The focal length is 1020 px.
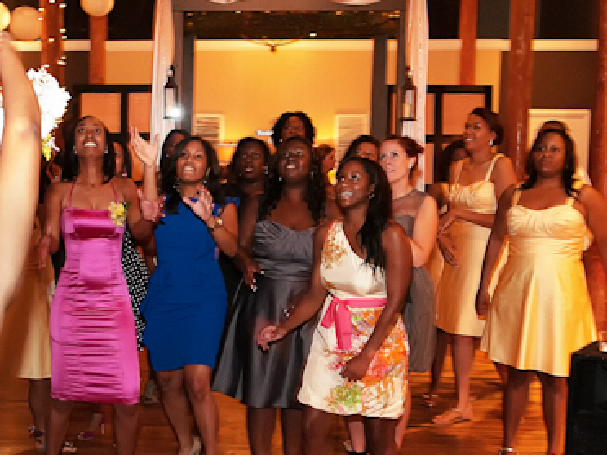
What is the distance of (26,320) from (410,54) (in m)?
4.73

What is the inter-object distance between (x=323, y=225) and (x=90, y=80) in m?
11.1

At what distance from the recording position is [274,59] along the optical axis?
53.1 feet

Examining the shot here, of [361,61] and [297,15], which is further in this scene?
[361,61]

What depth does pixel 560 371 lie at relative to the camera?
14.9 feet

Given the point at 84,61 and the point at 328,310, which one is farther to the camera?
the point at 84,61

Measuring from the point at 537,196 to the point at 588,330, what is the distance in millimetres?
619

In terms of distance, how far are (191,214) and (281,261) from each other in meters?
0.42

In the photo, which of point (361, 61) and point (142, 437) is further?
point (361, 61)

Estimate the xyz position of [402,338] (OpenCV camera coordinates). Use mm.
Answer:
(358, 411, 3849)

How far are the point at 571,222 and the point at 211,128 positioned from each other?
12.0 metres

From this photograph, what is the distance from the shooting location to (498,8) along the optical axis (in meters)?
16.6

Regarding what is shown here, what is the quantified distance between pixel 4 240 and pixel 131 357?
2550mm

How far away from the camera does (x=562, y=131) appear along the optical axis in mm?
4620

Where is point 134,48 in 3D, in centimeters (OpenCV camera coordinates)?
(-264, -282, 1588)

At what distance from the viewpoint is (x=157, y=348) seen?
13.4ft

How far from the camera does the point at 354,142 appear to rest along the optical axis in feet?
16.0

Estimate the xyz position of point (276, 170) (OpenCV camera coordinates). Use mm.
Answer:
(-115, -234, 4225)

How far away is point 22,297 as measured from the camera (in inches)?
173

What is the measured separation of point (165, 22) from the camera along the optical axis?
26.3 ft

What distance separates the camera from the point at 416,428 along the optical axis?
550cm

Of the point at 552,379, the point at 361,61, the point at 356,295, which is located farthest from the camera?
the point at 361,61

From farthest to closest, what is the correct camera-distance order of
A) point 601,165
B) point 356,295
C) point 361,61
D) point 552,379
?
point 361,61 > point 601,165 > point 552,379 > point 356,295
